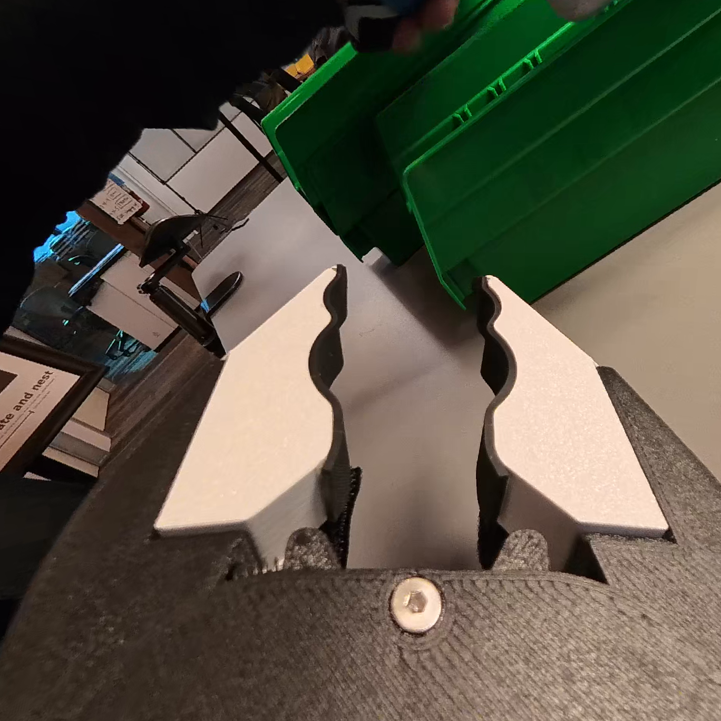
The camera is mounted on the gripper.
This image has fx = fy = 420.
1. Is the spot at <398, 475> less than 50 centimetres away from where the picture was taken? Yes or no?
yes
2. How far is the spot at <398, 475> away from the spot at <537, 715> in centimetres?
16.6
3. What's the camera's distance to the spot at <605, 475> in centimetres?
6.8
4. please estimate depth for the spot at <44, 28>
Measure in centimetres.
18.8
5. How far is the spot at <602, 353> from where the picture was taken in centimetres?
16.8
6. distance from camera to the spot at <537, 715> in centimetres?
4.5
